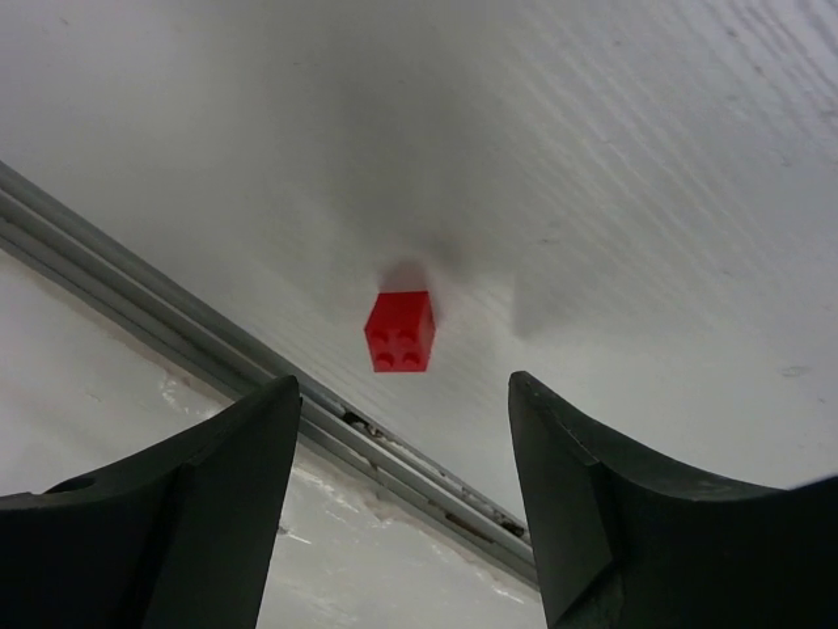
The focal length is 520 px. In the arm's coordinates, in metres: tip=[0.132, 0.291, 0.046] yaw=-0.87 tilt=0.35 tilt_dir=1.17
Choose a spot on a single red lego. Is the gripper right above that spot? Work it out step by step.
Single red lego: at (401, 330)
Where the gripper would land: (405, 378)
Error right in the image ~ -0.001 m
Error up in the image ~ 0.016 m
Image right, in the arm's axes = (cos(yaw), sin(yaw)) = (cos(-0.87), sin(-0.87)) = (0.645, -0.764)
Image up, in the arm's axes = (-sin(yaw), cos(yaw)) = (0.764, 0.645)
Move = error right * image right + error up * image up = -0.001 * (0.645, -0.764) + 0.016 * (0.764, 0.645) = (0.012, 0.011) m
Target = tip + move = (0.132, 0.291) + (0.012, 0.011) = (0.144, 0.302) m
Length of the move = sqrt(0.012**2 + 0.011**2) = 0.016 m
Lined up (within 0.02 m)? 0.016 < 0.02, so yes
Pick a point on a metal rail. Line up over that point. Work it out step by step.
Metal rail: at (131, 269)
Where the gripper would land: (405, 378)
Error right in the image ~ -0.095 m
Error up in the image ~ 0.020 m
Image right, in the arm's axes = (cos(yaw), sin(yaw)) = (cos(-0.87), sin(-0.87)) = (0.645, -0.764)
Image up, in the arm's axes = (-sin(yaw), cos(yaw)) = (0.764, 0.645)
Move = error right * image right + error up * image up = -0.095 * (0.645, -0.764) + 0.020 * (0.764, 0.645) = (-0.046, 0.085) m
Target = tip + move = (0.132, 0.291) + (-0.046, 0.085) = (0.086, 0.376) m
Length of the move = sqrt((-0.046)**2 + 0.085**2) = 0.097 m
Lined up to begin with (within 0.02 m)? 0.097 >= 0.02, so no
